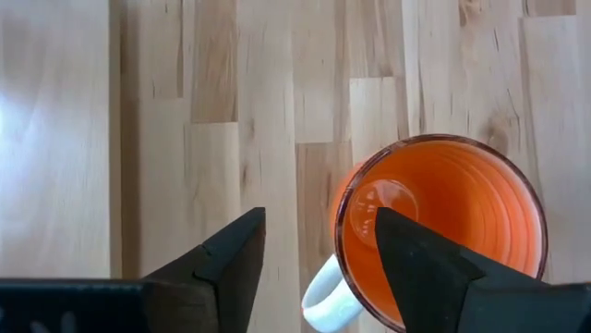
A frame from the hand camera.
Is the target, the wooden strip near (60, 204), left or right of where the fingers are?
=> left
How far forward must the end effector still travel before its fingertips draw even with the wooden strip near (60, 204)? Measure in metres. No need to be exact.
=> 0.07 m
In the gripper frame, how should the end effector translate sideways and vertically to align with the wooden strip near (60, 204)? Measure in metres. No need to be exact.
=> left 0.16 m, down 0.03 m
